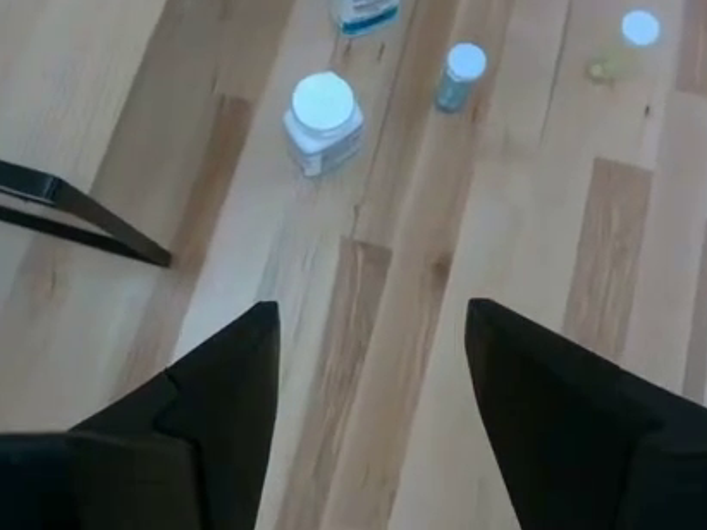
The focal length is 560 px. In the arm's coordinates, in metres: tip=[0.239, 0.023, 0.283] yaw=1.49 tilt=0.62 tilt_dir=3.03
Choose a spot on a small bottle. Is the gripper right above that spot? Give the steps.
Small bottle: pixel (467, 61)
Where the gripper would land: (331, 368)
Error right in the picture ~ 0.094 m
Error up in the picture ~ 0.202 m
Picture right, in the arm's axes = (cos(yaw), sin(yaw)) = (cos(1.49), sin(1.49)) = (0.081, 0.997)
Picture up, in the arm's axes = (-sin(yaw), cos(yaw)) = (-0.997, 0.081)
Move = error right * picture right + error up * picture up = 0.094 * (0.081, 0.997) + 0.202 * (-0.997, 0.081) = (-0.194, 0.110) m
Target = tip + move = (0.239, 0.023) + (-0.194, 0.110) = (0.045, 0.133) m
Length of the move = sqrt((-0.194)**2 + 0.110**2) = 0.223 m
Lined up (within 0.02 m)? 0.223 >= 0.02, so no
